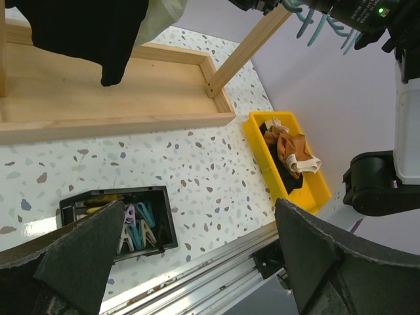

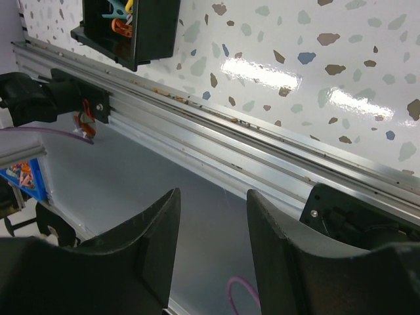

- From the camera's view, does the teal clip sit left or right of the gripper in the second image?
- left
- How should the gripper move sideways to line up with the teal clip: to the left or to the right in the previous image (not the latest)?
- left
